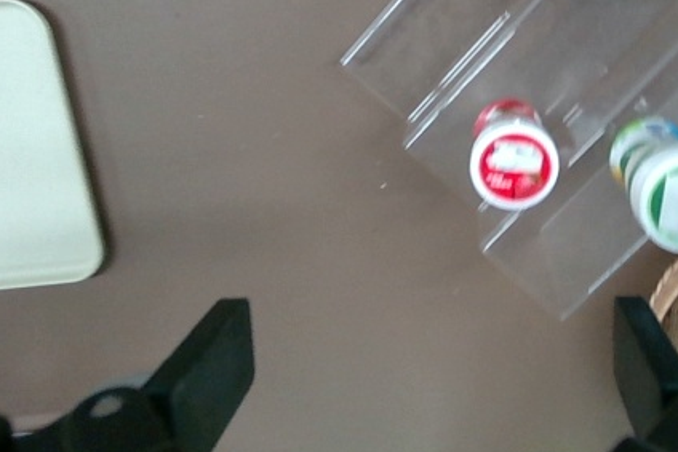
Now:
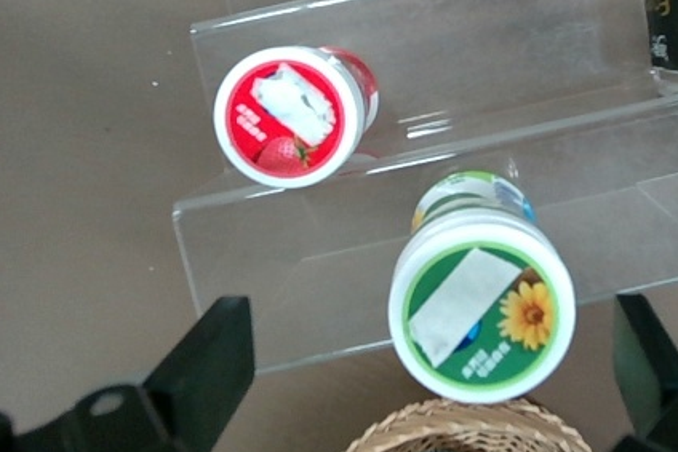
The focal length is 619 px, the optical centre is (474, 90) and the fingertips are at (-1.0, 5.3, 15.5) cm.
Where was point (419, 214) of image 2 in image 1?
[616, 171]
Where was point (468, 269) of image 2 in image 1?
[670, 189]
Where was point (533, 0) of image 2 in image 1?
out of view
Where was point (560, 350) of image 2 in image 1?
out of view
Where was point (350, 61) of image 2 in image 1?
[512, 106]
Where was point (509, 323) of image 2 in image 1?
out of view
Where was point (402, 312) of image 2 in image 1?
[652, 226]
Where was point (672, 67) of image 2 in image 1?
out of view
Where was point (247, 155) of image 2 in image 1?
[507, 199]
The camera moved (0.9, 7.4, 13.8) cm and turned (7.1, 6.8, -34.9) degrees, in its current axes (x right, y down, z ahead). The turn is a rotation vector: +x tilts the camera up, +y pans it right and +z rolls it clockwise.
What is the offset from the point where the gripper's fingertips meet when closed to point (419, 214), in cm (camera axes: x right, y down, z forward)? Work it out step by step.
Match in image 1: (616, 171)
Lens distortion: small
Without the rotation = (616, 171) rotated by (-7.1, -6.8, 34.9) degrees = (452, 291)
Parallax in y = 291 - 214 = 77 px
Pixels from centre = 291 - 90 = 201 px
Depth = (focal length * move down - pixels from centre * move ahead) / parallax = (619 * 7.4 - 201 * 13.8) / 77 = (4580.6 - 2773.8) / 77 = 1806.8 / 77 = 23.5 cm
Right of the camera = (x - centre x) * depth / focal length = (419 - 474) * 23.5 / 619 = -2.1 cm
Down from the camera = (y - centre y) * depth / focal length = (214 - 90) * 23.5 / 619 = 4.7 cm
Offset = (right, down, depth) - fingertips = (-2.1, 4.7, 23.5) - (-1.0, 5.3, 15.5) = (-1.1, -0.6, 8.0) cm
Between the fingers? no
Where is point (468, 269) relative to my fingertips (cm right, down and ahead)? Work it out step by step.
Match in image 1: (670, 189)
Lens distortion: small
Without the rotation = (670, 189) rotated by (-7.1, -6.8, 34.9) degrees = (487, 337)
Parallax in y = 337 - 269 = 68 px
Pixels from centre = 337 - 90 = 247 px
Depth = (focal length * move down - pixels from centre * move ahead) / parallax = (619 * 7.4 - 247 * 13.8) / 68 = (4580.6 - 3408.6) / 68 = 1172 / 68 = 17.2 cm
Right of the camera = (x - centre x) * depth / focal length = (468 - 474) * 17.2 / 619 = -0.2 cm
Down from the camera = (y - centre y) * depth / focal length = (269 - 90) * 17.2 / 619 = 5.0 cm
Offset = (right, down, depth) - fingertips = (-0.2, 5.0, 17.2) - (-1.0, 5.3, 15.5) = (0.8, -0.3, 1.7) cm
Between the fingers? no
